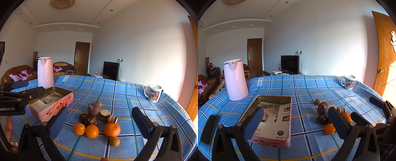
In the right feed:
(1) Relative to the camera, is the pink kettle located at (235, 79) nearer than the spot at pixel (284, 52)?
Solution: yes
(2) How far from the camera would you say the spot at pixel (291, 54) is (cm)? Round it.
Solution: around 212 centimetres
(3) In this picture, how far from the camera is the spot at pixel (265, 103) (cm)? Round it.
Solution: around 31 centimetres
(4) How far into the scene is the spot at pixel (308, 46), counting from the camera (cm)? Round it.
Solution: around 161 centimetres
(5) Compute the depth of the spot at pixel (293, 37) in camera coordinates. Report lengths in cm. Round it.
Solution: around 193 centimetres
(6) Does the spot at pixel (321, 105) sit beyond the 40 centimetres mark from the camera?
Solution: no
